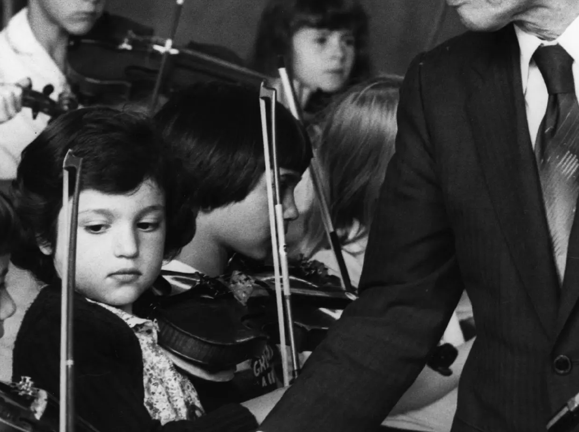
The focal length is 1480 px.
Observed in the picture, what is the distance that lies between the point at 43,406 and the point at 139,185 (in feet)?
1.84

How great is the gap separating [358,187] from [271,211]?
0.93m

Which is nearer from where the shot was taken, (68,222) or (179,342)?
(68,222)

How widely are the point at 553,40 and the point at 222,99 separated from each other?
114 centimetres

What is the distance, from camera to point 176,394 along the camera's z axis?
2.57 meters

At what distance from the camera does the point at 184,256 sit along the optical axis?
3069mm

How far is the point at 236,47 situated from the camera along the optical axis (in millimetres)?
3918

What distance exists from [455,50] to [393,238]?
30 cm

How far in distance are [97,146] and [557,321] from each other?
3.01 feet

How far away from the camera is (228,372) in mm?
2746

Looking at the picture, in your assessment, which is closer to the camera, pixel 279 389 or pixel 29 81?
pixel 279 389

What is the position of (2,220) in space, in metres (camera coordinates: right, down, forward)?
(-0.43, 0.01, 2.21)

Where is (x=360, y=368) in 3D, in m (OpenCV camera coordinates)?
(0.11, 0.23, 2.22)

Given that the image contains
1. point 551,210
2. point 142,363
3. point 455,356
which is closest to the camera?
point 551,210

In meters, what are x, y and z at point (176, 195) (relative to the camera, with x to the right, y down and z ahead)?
(-0.20, -0.04, 2.67)

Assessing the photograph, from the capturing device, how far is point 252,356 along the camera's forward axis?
2782 mm

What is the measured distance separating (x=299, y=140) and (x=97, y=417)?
41.2 inches

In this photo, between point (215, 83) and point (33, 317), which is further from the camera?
point (215, 83)

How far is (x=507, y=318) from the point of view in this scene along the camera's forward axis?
2.10 meters

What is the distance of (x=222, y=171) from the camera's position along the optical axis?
9.98ft

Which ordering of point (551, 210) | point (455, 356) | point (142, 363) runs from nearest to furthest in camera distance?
point (551, 210)
point (142, 363)
point (455, 356)

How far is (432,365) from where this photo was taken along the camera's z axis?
297cm

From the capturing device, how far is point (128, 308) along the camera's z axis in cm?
263
